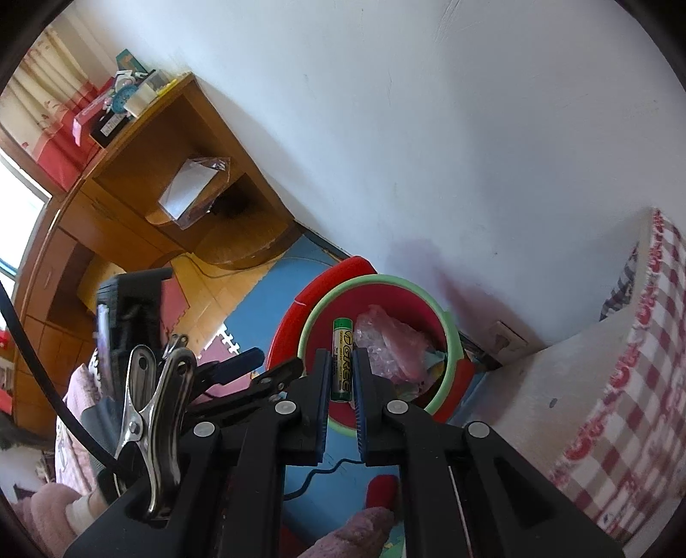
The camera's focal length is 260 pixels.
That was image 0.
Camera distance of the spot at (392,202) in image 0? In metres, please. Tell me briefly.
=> Maybe 0.405 m.
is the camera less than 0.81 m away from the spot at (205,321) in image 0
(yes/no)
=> no
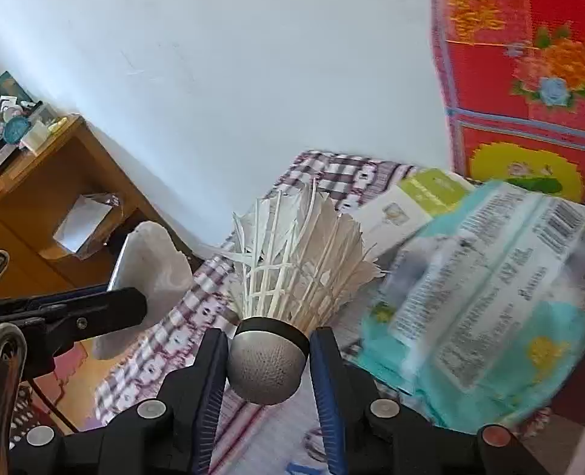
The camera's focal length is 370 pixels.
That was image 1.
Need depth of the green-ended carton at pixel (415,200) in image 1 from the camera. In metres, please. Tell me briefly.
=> It's roughly 0.291 m from the lens.
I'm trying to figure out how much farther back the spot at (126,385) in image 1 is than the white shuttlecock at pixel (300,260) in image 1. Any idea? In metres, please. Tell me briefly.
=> It's 0.181 m deeper.
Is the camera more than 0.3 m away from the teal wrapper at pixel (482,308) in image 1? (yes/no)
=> no
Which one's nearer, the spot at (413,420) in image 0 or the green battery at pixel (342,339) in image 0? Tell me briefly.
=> That's the spot at (413,420) in image 0.
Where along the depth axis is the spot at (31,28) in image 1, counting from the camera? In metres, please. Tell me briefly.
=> 0.626 m, roughly.
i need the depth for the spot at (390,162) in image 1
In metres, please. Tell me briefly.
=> It's about 0.382 m away.
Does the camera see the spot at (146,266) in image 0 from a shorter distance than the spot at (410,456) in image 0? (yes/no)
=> no
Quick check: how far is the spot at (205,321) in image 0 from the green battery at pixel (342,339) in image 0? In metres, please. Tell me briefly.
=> I get 1.190 m.
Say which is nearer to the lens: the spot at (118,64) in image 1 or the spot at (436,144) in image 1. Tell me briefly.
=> That would be the spot at (436,144) in image 1.
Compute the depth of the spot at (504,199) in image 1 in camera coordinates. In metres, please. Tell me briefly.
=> That's 0.243 m.
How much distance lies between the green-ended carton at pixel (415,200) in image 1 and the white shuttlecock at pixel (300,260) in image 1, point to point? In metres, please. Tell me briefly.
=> It comes to 0.185 m.
